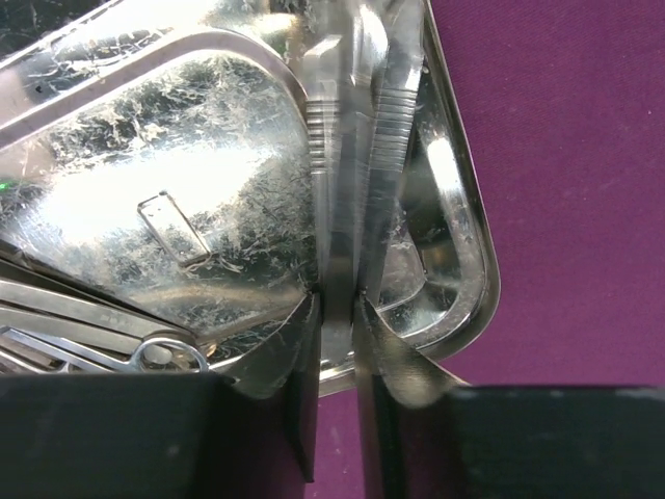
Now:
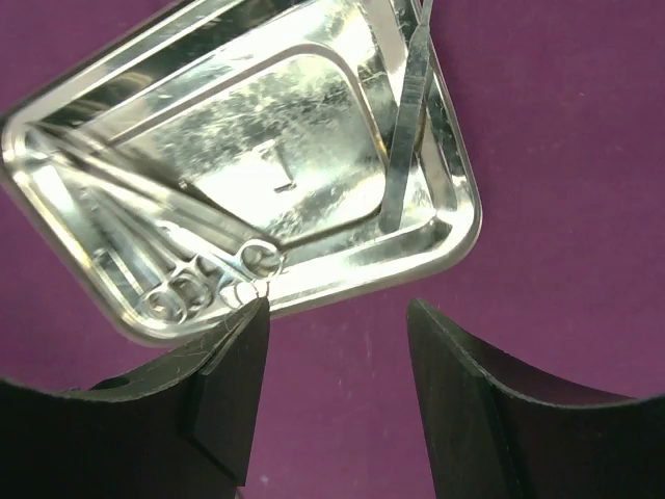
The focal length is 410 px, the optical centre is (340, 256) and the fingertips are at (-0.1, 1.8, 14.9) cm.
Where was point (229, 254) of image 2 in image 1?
[118, 357]
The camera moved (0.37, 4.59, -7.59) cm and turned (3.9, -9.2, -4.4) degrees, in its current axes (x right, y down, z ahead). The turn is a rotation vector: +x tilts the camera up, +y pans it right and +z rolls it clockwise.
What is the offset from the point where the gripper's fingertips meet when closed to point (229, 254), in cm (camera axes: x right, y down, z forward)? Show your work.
Match in image 1: (118, 357)
Lens distortion: small
Without the rotation = (118, 357) rotated by (-3.9, 9.2, 4.4) degrees = (186, 365)
Disparity in y = 365 - 254 = 111 px
Pixels from centre = 365 - 256 = 109 px
Depth = (focal length * move down - pixels from centre * move ahead) / disparity = (410 * 4.59 - 109 * (-7.59)) / 111 = (1881.9 - (-827.31)) / 111 = 2709.21 / 111 = 24.4 cm
Right of the camera = (x - centre x) * depth / focal length = (229 - 340) * 24.4 / 410 = -6.6 cm
Down from the camera = (y - centre y) * depth / focal length = (254 - 256) * 24.4 / 410 = -0.1 cm
From the fingertips = (right, down, depth) - fingertips = (-6.6, -0.1, 24.4) - (-0.1, 1.8, 14.9) = (-6.5, -1.9, 9.5) cm
If I closed now, would that point be between the fingertips? no
